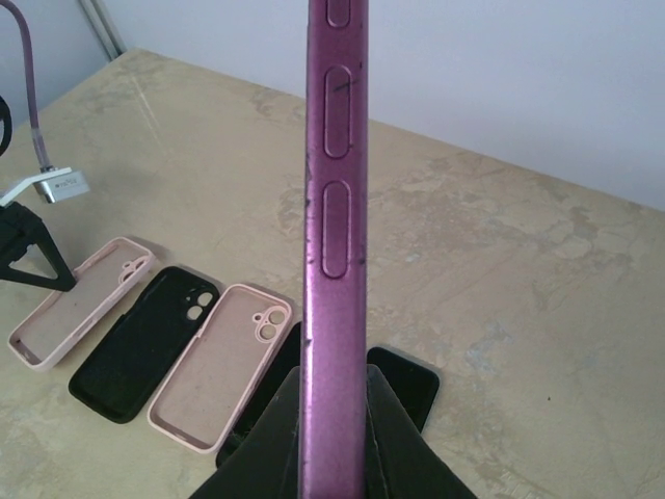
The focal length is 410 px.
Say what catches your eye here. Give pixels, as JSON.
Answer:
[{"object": "purple phone case", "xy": [335, 209]}]

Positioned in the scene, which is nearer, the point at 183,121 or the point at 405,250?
the point at 405,250

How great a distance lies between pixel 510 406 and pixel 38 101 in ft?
2.648

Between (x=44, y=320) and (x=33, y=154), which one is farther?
(x=33, y=154)

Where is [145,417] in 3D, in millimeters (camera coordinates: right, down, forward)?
(-167, 152, 360)

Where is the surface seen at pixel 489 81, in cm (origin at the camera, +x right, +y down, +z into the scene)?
(17.5, -18.4, 44.9)

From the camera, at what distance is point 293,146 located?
1.812ft

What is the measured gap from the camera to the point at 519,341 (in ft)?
1.250

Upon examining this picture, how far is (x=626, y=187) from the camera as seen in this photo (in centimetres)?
45.9

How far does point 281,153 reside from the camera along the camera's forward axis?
0.546 metres

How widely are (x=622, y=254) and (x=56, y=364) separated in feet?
1.933

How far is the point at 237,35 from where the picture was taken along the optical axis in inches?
23.10

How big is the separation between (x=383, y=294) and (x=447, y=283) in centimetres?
6.7

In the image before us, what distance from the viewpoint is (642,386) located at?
1.154 feet

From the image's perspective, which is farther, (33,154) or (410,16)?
(33,154)

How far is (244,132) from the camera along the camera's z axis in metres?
0.574

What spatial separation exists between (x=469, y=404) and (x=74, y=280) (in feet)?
1.366

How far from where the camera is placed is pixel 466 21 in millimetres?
415
